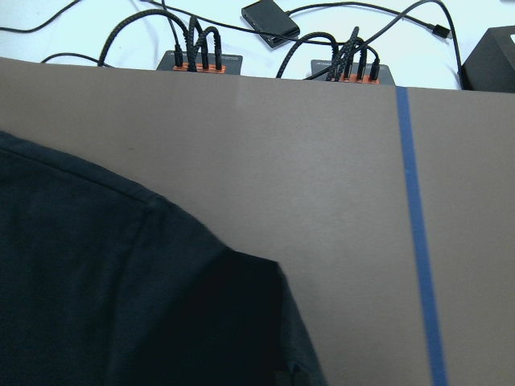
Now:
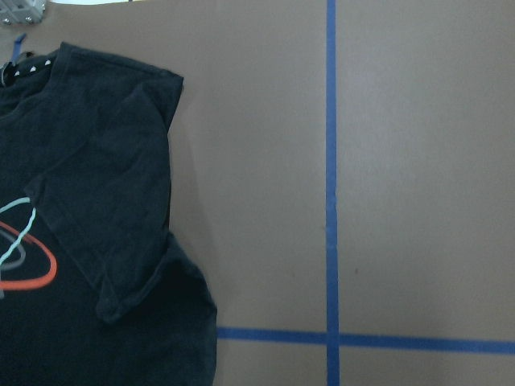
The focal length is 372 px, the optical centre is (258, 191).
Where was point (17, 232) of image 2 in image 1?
out of view
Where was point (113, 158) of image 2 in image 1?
[53, 360]
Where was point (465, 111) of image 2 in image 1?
out of view
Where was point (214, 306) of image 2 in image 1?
out of view
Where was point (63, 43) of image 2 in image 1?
out of view
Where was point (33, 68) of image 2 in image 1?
out of view
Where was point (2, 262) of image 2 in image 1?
out of view
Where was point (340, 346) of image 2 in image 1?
out of view
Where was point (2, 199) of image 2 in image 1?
out of view
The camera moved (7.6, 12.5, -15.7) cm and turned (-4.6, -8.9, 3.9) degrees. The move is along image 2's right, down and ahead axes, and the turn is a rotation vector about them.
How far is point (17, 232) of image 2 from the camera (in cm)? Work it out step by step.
Same point in image 1: out of view, so can't triangulate
Depth ≈ 38.5 cm
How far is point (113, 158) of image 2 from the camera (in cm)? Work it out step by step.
Same point in image 1: (53, 360)
Lens distortion: small
Without the rotation = (53, 360) rotated by (4.6, 8.9, -3.9) degrees = (138, 326)
Parallax in y = 326 - 158 = 168 px
Pixels from centre = 326 - 191 = 135 px
Depth = (focal length × move down - pixels from centre × move ahead) / parallax = (372 × 12.5 - 135 × (-15.7)) / 168 = (4650 - (-2119.5)) / 168 = 6769.5 / 168 = 40.3 cm
